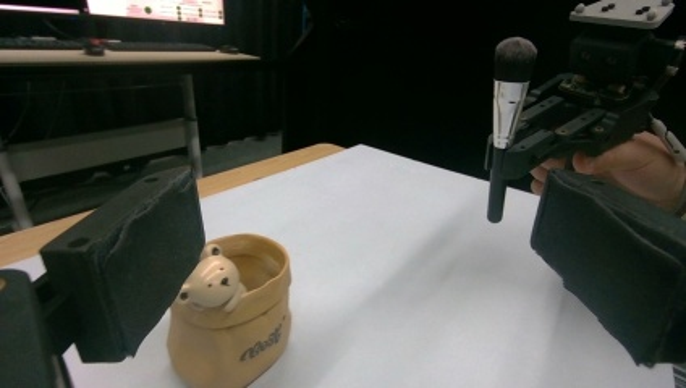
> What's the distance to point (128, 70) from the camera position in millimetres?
1044 mm
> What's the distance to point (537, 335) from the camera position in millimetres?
300 mm
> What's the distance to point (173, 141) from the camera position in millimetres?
1817 mm
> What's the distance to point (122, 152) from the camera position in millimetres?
1628 mm
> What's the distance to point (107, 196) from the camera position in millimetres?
1808 mm
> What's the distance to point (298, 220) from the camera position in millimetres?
446 mm
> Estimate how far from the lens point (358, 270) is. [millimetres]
363 mm
